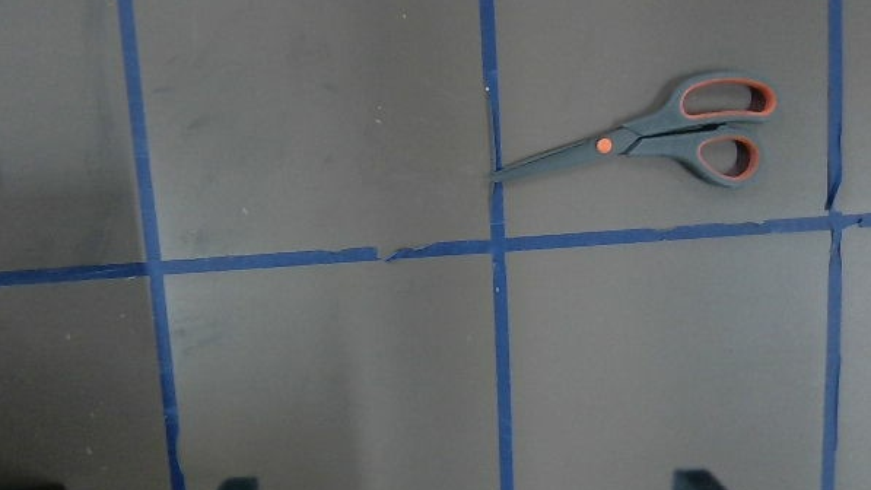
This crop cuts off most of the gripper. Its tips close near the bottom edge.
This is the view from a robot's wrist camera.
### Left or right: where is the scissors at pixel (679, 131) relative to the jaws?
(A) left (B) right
(B) right

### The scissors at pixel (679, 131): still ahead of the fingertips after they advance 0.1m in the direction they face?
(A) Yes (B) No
(A) Yes

